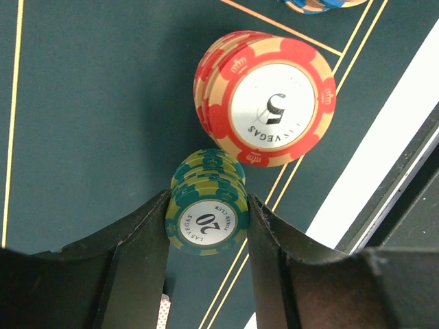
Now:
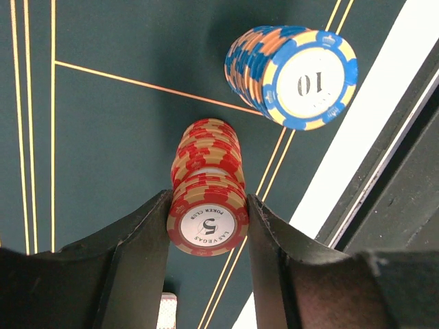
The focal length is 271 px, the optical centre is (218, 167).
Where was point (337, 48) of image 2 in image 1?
moved
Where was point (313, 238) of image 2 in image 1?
[347, 228]
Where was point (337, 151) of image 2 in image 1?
[392, 111]
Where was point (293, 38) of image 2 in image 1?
moved
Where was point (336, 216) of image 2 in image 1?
[376, 203]
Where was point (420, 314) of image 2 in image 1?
on the gripper
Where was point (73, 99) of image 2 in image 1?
out of view
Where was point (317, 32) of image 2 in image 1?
moved
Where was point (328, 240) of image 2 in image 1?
[362, 234]
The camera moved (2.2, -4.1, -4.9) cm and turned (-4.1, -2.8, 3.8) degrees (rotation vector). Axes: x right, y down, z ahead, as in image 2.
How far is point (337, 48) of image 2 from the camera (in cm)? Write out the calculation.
Same point in image 1: it moved, so can't triangulate
Depth: about 10.3 cm
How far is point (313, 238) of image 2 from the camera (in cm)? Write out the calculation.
Same point in image 1: (347, 228)
Lens distortion: small
Without the rotation = (347, 228) rotated by (4.1, 2.8, -3.8) degrees = (365, 200)
Disparity in x = 365 - 313 = 52 px
Pixels from centre = 365 - 218 = 147 px
Depth = (focal length * move right - pixels from centre * move ahead) / disparity = (271 * 2.2 - 147 * (-4.9)) / 52 = (596.2 - (-720.3)) / 52 = 1316.5 / 52 = 25.3 cm
